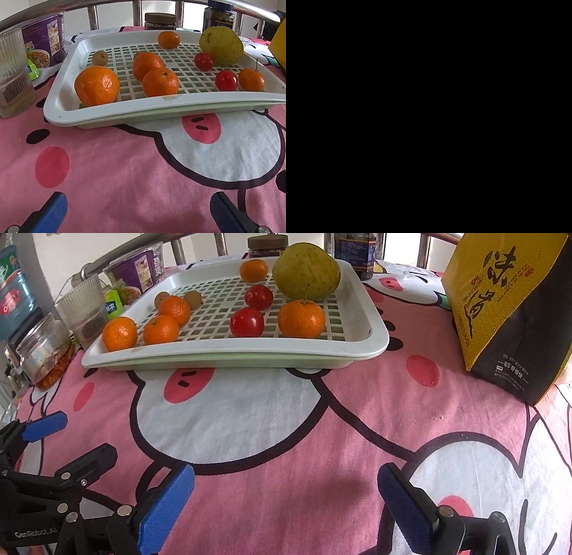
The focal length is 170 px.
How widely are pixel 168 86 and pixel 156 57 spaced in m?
0.05

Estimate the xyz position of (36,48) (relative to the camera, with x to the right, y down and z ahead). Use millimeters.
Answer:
(-189, -132, 252)

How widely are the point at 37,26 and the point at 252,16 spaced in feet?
2.43

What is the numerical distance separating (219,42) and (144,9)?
1.327 feet

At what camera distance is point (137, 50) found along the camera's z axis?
301 millimetres

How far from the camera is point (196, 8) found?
518 millimetres

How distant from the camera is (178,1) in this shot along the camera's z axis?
1.562ft

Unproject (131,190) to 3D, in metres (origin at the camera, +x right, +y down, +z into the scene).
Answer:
(-0.009, 0.055, 0.121)

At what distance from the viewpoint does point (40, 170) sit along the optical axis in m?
0.13

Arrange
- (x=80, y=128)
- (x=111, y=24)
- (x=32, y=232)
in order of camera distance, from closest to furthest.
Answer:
(x=32, y=232), (x=80, y=128), (x=111, y=24)

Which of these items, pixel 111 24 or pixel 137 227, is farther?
pixel 111 24

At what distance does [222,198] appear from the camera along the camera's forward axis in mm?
89

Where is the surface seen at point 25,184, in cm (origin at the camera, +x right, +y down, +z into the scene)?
(-10.5, 5.6, 11.9)

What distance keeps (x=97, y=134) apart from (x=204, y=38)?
0.729 feet

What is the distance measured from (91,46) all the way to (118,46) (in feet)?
0.17

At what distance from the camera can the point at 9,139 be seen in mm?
159

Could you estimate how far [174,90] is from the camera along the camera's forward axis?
0.16 meters

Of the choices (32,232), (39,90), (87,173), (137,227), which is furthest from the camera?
(39,90)

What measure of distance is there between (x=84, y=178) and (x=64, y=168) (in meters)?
0.02

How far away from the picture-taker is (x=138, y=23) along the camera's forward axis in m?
0.51

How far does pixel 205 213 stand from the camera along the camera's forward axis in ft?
0.34

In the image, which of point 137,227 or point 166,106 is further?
point 166,106

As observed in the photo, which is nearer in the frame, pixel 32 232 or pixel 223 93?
pixel 32 232
